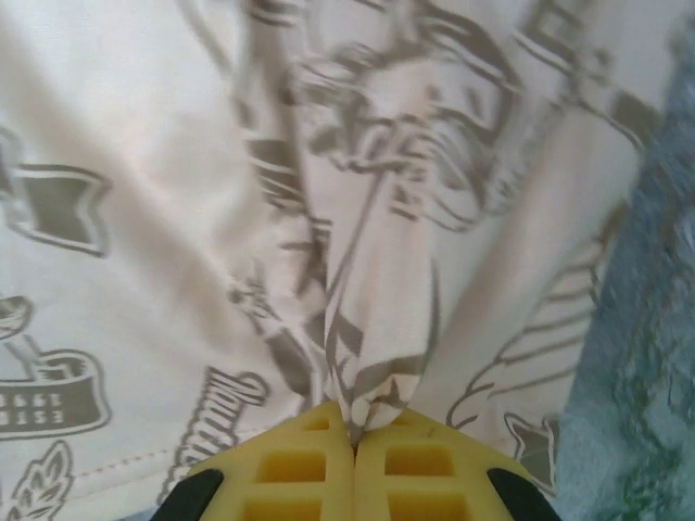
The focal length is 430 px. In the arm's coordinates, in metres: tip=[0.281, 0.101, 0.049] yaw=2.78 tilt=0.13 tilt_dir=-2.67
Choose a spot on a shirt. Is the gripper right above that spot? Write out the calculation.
Shirt: pixel (217, 218)
Where the gripper would land: (341, 340)
Error right in the picture ~ -0.032 m
Error up in the picture ~ 0.038 m
Picture right, in the arm's axes = (cos(yaw), sin(yaw)) = (cos(2.78), sin(2.78)) = (-0.935, 0.354)
Picture up, in the arm's axes = (-sin(yaw), cos(yaw)) = (-0.354, -0.935)
Move = error right * picture right + error up * picture up = -0.032 * (-0.935, 0.354) + 0.038 * (-0.354, -0.935) = (0.016, -0.047) m
New position = tip + move = (0.281, 0.101) + (0.016, -0.047) = (0.297, 0.054) m
Distance to move = sqrt(0.016**2 + (-0.047)**2) = 0.050 m
Lined up (within 0.02 m)? 0.050 >= 0.02, so no
